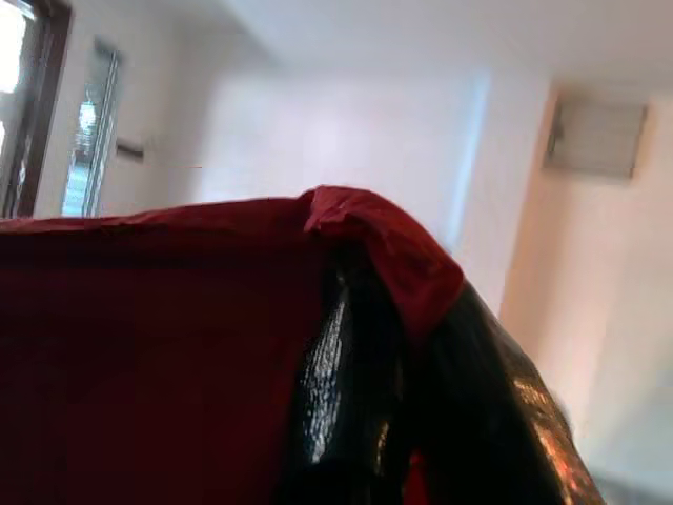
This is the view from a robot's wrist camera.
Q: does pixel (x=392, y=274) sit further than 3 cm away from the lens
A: yes
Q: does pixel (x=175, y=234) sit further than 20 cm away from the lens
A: no
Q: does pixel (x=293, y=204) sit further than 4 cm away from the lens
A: yes
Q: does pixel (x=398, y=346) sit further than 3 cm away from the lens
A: yes
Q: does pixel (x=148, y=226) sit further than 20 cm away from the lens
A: no
